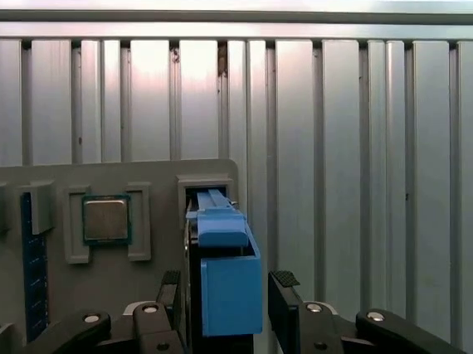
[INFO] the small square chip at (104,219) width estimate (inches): 1.4
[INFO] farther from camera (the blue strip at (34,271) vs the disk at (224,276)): blue strip
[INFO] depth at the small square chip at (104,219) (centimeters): 24.8
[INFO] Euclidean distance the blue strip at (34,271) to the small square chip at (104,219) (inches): 2.5
